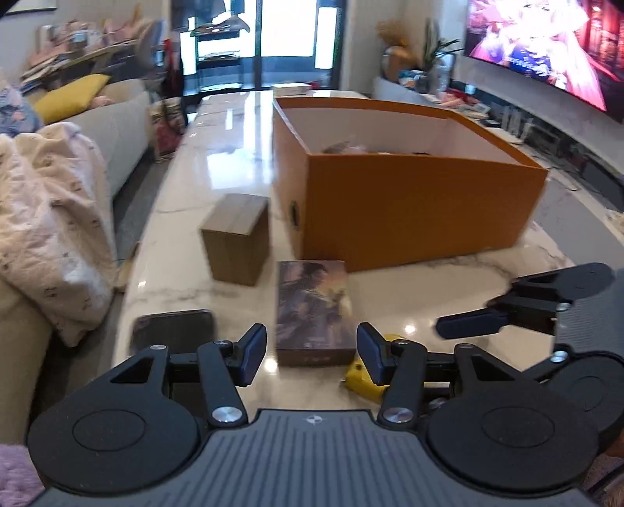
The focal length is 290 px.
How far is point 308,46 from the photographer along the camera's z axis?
7.749ft

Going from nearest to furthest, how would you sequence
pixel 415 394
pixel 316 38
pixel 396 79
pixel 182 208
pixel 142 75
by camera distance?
pixel 415 394, pixel 182 208, pixel 142 75, pixel 396 79, pixel 316 38

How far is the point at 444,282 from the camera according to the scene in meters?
0.269

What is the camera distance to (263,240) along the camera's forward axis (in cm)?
25.6

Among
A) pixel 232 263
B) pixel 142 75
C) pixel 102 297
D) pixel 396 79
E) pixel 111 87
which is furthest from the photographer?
pixel 396 79

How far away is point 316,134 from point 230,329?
29.1 cm

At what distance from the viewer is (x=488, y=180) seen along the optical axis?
23.4 centimetres

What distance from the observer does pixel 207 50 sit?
2.079 meters

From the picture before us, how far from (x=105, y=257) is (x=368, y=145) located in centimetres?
74.1

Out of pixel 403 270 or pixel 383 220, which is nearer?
pixel 383 220

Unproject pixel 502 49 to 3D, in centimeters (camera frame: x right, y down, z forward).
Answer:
(105.6, -117.2, 102.6)

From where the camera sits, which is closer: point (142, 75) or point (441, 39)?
point (142, 75)

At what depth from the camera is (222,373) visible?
79 mm

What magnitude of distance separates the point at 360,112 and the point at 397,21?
264.6 centimetres

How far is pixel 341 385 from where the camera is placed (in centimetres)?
19.0

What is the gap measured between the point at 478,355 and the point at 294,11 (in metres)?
3.158

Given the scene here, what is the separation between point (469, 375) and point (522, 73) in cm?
170.5

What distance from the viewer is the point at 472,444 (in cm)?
4.5

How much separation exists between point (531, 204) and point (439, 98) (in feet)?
6.149

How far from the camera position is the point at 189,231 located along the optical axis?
1.008 feet

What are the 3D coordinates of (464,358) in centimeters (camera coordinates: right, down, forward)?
(4.8, 3.1, 7.9)

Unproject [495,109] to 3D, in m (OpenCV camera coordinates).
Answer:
(1.110, -0.916, 1.332)

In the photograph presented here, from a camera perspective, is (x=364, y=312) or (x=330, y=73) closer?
(x=364, y=312)
